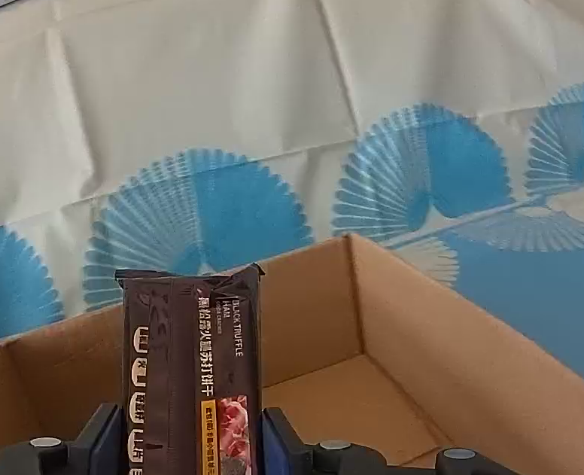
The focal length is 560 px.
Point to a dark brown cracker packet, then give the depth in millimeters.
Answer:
(193, 421), 121 millimeters

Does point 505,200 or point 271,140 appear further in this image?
point 505,200

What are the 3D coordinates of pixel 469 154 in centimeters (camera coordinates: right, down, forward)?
(23.9, -11.2, 72.3)

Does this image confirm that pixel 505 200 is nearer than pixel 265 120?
No

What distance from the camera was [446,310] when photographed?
297 millimetres

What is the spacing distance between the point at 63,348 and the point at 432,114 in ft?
1.77

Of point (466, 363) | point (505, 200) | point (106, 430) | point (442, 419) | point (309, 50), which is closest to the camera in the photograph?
point (106, 430)

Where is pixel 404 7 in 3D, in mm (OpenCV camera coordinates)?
(157, -303, 694)

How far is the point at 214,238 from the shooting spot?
0.64 meters

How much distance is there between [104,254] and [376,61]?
1.342ft

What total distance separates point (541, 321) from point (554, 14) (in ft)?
1.72

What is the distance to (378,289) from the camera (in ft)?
1.27

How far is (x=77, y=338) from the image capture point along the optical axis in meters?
0.37

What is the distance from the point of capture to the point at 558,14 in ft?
2.46

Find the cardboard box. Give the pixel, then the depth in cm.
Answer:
(497, 354), 25.5 cm

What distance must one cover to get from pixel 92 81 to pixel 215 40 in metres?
0.15

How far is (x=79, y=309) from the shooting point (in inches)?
23.24

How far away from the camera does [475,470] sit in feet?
0.28

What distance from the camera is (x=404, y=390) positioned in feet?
1.23
